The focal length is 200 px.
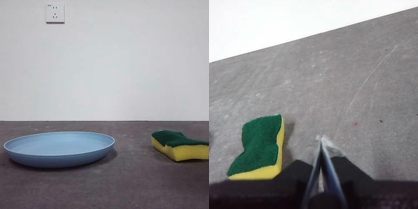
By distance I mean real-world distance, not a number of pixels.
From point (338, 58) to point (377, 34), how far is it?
153mm

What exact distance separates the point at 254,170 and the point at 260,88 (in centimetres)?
29.7

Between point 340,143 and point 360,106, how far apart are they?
8.2cm

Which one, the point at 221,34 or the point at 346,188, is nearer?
the point at 346,188

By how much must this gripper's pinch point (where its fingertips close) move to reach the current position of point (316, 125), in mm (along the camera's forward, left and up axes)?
(189, 1, -9)

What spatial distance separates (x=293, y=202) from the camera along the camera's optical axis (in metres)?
0.054

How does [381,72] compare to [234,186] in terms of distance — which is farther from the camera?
[381,72]

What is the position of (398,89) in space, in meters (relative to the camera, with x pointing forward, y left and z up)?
(0.332, -0.146, 0.027)

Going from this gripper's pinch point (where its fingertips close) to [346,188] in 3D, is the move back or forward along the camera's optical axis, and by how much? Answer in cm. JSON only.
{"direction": "back", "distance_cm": 6.6}

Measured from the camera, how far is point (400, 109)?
292 millimetres

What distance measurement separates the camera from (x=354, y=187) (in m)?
0.058

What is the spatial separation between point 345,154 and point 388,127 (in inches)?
2.84

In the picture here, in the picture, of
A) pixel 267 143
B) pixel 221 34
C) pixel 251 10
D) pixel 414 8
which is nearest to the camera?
pixel 267 143

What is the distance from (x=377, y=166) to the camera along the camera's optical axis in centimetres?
23.0

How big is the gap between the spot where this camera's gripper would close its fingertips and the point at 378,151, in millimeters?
140

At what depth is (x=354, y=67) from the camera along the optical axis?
44.1cm

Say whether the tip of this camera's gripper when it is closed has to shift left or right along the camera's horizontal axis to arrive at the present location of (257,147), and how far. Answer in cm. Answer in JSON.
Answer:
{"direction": "left", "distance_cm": 8.1}

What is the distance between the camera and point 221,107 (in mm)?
479

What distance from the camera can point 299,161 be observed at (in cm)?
9.5

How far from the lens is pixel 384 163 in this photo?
0.756 feet

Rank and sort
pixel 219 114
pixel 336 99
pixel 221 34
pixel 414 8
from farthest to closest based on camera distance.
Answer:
pixel 221 34 > pixel 414 8 > pixel 219 114 > pixel 336 99

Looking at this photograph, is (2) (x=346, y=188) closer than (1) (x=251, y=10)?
Yes

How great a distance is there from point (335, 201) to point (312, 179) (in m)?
0.020

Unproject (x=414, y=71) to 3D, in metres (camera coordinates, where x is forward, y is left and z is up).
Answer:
(0.358, -0.188, 0.061)

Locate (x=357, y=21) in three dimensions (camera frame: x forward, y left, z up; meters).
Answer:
(0.695, -0.157, 0.294)

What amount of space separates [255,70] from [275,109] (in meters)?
0.263

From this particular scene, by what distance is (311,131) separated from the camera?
1.034 ft
